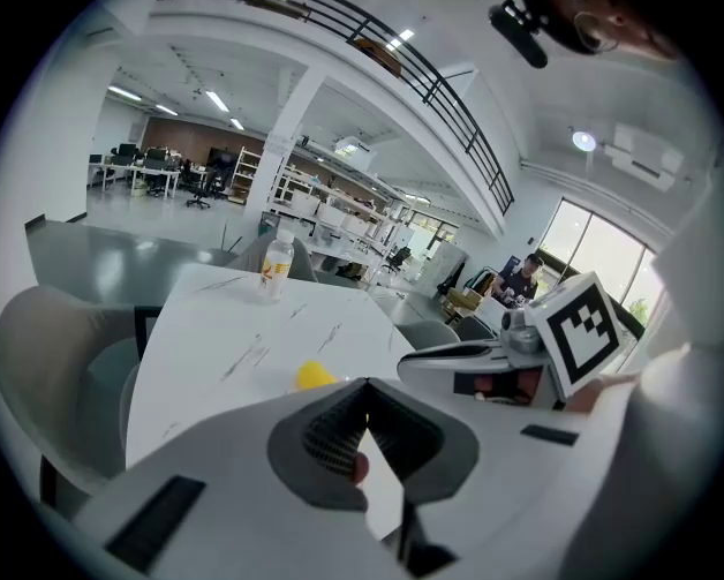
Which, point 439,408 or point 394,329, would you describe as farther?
point 394,329

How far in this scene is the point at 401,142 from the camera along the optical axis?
8.157 feet

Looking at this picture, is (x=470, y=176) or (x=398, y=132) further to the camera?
(x=470, y=176)

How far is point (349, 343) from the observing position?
46.4 centimetres

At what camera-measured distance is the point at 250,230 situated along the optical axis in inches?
70.42

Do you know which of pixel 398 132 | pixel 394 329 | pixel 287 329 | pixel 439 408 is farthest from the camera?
pixel 398 132

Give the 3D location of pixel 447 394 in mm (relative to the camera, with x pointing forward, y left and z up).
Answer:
(114, -66, -81)

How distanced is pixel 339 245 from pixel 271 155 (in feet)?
4.976

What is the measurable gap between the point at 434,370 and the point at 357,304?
55.1 centimetres

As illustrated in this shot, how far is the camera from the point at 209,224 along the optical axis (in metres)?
2.766

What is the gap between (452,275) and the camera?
467.6 cm

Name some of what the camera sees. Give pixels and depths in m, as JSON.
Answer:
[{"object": "cob", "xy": [314, 374], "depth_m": 0.275}]

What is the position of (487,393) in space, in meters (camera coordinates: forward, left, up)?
(0.098, -0.090, -0.075)

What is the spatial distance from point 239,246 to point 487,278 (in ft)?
16.335

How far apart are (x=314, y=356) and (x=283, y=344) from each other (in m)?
0.075

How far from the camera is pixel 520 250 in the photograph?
3586mm

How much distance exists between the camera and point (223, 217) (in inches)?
132.98

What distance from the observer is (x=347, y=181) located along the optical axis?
540.1 cm
